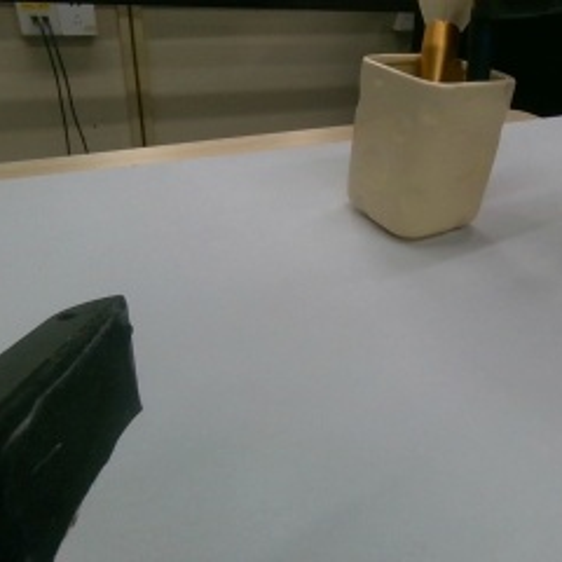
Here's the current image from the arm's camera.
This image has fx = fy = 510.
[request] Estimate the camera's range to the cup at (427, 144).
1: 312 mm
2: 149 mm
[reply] 1
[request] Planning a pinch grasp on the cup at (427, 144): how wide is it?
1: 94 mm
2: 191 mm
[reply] 1
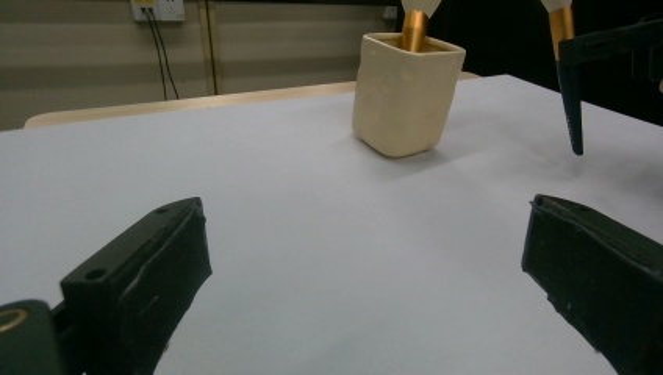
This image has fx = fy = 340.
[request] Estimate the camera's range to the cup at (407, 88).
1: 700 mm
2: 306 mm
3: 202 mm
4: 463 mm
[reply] 2
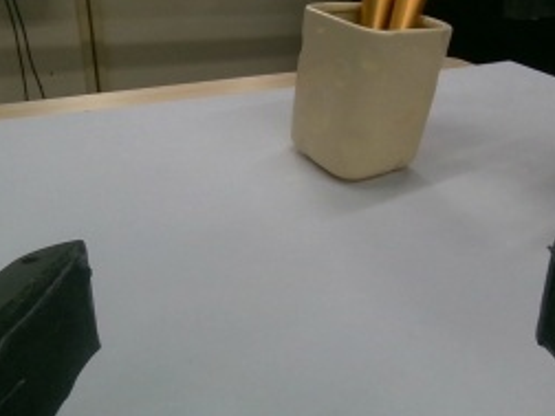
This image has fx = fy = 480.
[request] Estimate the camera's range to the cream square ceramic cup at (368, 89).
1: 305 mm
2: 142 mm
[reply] 1
